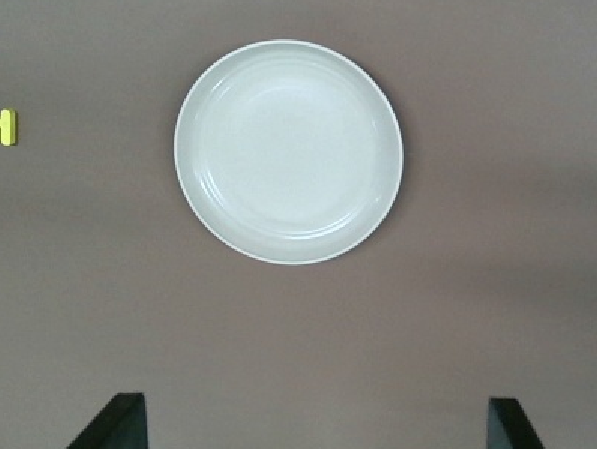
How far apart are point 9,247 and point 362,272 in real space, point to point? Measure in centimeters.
34.8
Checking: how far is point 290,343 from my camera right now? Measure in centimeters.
59.4
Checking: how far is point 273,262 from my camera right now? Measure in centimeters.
54.3
